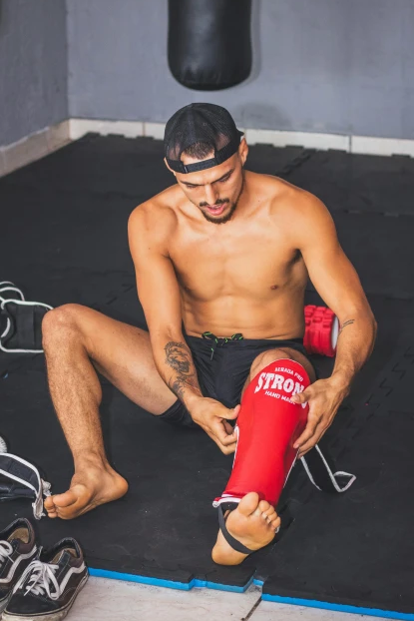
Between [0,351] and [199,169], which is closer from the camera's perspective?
[199,169]

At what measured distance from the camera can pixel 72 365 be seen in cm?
319

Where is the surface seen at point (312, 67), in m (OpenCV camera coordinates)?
(0.66, -1.51, 6.97)

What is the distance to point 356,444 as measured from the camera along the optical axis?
11.5ft

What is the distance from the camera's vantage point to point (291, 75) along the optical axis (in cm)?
704

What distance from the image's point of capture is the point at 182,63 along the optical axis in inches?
196

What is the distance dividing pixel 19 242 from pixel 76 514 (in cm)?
271

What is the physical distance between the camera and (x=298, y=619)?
105 inches

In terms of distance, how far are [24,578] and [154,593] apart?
1.04ft

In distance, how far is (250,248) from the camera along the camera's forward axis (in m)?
3.21

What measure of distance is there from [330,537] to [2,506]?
3.02ft

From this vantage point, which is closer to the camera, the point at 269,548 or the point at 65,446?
the point at 269,548

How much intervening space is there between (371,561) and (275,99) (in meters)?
4.68

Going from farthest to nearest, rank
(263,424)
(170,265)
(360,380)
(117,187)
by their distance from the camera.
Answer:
(117,187), (360,380), (170,265), (263,424)

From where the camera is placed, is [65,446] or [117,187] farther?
[117,187]

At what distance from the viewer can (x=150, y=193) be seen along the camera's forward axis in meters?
6.30

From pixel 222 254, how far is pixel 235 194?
0.22m

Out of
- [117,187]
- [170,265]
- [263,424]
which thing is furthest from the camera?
[117,187]

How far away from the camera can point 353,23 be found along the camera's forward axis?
6806 mm

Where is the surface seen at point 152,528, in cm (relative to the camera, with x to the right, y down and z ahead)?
(-15, 58, 304)

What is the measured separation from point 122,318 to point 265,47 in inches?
121

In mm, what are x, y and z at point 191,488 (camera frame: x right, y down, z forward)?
(-46, 511, 3248)

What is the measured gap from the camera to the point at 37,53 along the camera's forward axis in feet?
23.2
